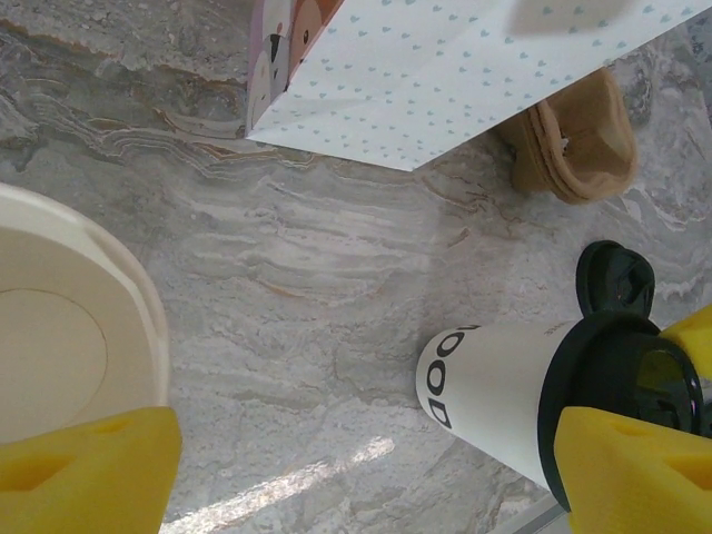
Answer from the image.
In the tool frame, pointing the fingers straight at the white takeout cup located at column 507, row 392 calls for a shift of 6.4 cm to the right and 6.4 cm down.
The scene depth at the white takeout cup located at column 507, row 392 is 19.6 cm.
